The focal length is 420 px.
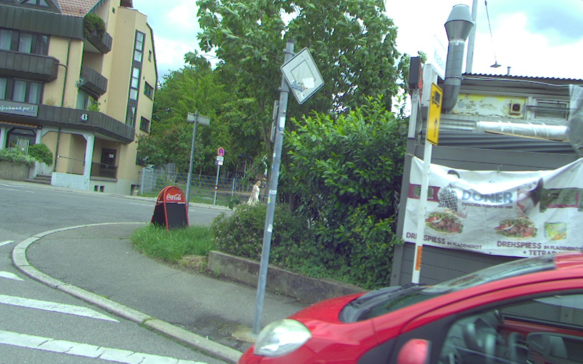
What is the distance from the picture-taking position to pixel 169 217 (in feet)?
27.8

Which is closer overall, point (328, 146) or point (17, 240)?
point (328, 146)

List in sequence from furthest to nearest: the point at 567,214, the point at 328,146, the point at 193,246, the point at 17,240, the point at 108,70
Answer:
the point at 108,70 > the point at 17,240 > the point at 193,246 > the point at 328,146 > the point at 567,214

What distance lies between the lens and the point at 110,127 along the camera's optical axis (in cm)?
2803

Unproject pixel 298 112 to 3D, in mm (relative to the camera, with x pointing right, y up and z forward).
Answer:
(190, 1518, 9585)

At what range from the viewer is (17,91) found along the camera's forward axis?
2718 cm

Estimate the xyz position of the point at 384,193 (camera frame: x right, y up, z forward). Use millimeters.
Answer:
(1273, -157, 5566)

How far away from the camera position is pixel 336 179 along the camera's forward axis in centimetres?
548

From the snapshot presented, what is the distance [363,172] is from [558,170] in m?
2.23

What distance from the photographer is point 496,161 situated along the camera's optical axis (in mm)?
4414

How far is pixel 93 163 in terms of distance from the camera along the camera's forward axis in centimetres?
3047

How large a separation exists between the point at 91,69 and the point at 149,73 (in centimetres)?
925

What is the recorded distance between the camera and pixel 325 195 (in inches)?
242

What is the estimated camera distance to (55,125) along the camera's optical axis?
26.4m

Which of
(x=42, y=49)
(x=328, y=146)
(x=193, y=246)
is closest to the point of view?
(x=328, y=146)

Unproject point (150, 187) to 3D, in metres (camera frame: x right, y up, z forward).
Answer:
(-8.39, -0.36, 25.57)

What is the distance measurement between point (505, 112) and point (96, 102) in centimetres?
2568

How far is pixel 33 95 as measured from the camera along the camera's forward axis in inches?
1071

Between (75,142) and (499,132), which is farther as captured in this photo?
(75,142)

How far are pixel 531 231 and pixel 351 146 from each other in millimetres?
2513

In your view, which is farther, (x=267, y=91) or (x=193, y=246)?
(x=267, y=91)

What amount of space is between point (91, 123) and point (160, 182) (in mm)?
5211

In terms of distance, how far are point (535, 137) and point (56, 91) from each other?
92.7 ft
